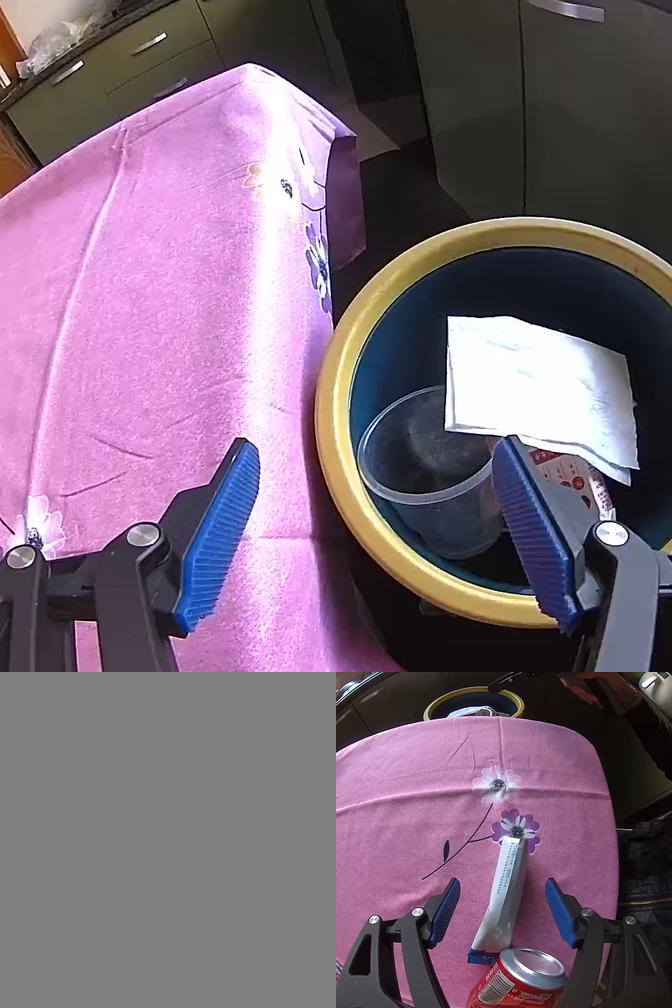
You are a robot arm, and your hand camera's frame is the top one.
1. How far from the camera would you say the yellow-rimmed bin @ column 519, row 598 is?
0.148 m.
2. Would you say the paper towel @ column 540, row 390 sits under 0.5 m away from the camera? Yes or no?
Yes.
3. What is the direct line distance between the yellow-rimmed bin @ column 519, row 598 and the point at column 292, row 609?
0.091 m.
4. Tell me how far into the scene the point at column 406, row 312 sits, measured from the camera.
0.267 m.
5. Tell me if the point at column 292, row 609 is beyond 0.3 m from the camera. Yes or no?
No.
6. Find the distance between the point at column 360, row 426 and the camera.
0.240 m.
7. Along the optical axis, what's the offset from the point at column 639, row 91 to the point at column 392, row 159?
0.971 m.
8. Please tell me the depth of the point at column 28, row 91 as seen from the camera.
1.221 m.
